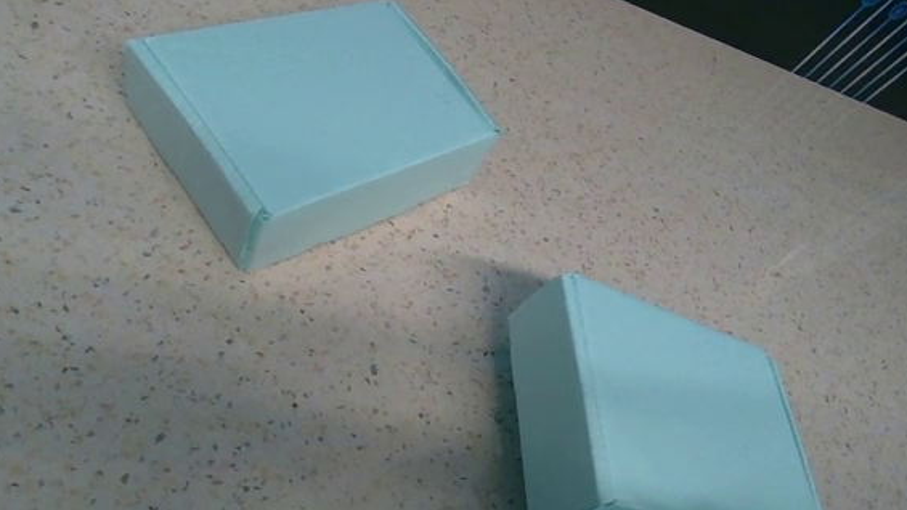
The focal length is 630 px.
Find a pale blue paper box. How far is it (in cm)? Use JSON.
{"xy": [305, 127], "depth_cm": 27.9}
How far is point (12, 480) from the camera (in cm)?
20.9
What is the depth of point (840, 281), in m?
0.481
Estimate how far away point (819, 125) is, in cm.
60.3
